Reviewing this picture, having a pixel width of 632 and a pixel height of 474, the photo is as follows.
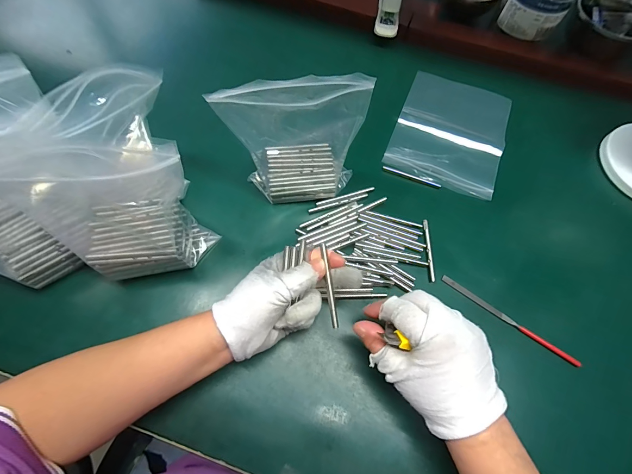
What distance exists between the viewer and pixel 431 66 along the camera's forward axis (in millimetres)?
498

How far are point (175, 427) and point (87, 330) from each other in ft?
0.452

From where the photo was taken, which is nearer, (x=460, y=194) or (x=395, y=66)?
(x=460, y=194)

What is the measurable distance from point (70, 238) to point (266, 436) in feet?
0.906

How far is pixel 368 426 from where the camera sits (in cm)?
30.2

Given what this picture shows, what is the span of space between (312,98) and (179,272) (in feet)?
0.767

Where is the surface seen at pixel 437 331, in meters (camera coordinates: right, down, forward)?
(0.092, 0.072, 0.239)

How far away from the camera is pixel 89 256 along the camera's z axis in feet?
0.970

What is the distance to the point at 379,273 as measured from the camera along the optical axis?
355 mm

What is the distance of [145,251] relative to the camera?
0.995 feet

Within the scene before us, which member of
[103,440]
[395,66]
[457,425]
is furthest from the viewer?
[395,66]

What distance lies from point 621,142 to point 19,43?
89.8cm

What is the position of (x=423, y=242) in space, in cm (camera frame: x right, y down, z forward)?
(12.9, 0.7, 37.9)

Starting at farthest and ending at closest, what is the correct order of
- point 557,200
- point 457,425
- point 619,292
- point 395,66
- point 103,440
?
1. point 395,66
2. point 557,200
3. point 619,292
4. point 103,440
5. point 457,425

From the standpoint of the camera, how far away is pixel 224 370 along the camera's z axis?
1.035ft

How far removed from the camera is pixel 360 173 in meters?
0.414

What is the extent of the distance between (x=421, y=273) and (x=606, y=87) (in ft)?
1.495

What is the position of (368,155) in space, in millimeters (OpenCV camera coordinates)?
(70, -110, 423)

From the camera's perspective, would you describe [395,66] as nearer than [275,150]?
No

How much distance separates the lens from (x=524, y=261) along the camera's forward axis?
0.388 meters

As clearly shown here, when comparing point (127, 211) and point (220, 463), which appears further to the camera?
point (127, 211)

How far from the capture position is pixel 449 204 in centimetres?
40.1

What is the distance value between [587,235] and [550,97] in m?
0.227
